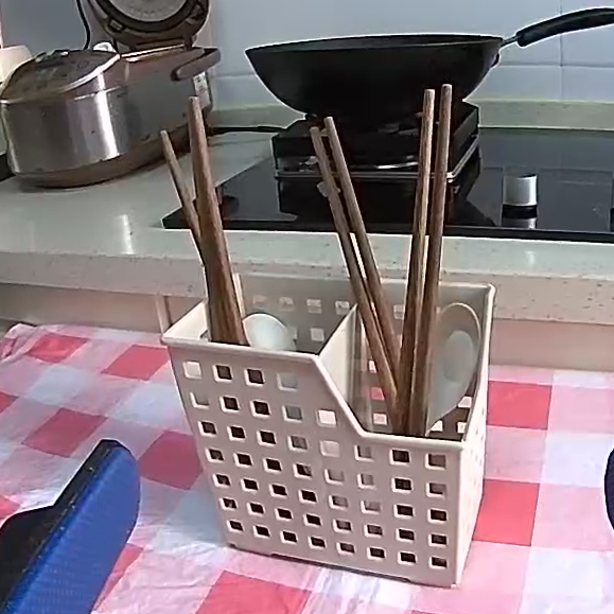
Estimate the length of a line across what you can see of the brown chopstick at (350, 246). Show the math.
Real span ≈ 15.1 cm
Edge pixels: (325, 137), (388, 409)
Span in pixels = √((388 - 325)² + (409 - 137)²) = 279 px
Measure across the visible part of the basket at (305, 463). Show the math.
Real span ≈ 16.1 cm
Edge pixels: (312, 562), (330, 280)
Span in pixels = √((330 - 312)² + (562 - 280)²) = 283 px
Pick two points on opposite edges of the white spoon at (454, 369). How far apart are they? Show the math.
Real span ≈ 5.9 cm
Edge pixels: (451, 410), (461, 303)
Span in pixels = √((461 - 451)² + (410 - 303)²) = 107 px
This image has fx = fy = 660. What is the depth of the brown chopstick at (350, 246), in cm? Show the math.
Depth = focal length · real span / span in pixels = 660 · 15.1 / 279 = 35.7 cm
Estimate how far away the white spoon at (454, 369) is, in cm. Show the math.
Depth = focal length · real span / span in pixels = 660 · 5.9 / 107 = 36.4 cm
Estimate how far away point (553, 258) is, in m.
0.499
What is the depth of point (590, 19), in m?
0.764
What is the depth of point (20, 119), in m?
0.808
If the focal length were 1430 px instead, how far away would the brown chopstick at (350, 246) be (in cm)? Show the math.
Depth = focal length · real span / span in pixels = 1430 · 15.1 / 279 = 77.4 cm
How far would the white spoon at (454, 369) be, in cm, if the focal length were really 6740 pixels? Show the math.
Depth = focal length · real span / span in pixels = 6740 · 5.9 / 107 = 371.6 cm
